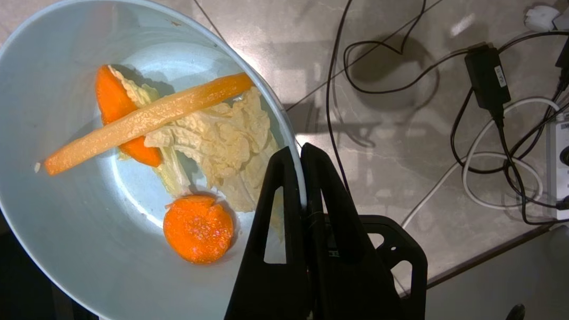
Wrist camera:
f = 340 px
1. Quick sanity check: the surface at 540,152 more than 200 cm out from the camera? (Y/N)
N
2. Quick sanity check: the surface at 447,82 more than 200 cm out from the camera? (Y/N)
N
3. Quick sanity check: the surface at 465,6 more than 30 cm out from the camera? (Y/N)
Y
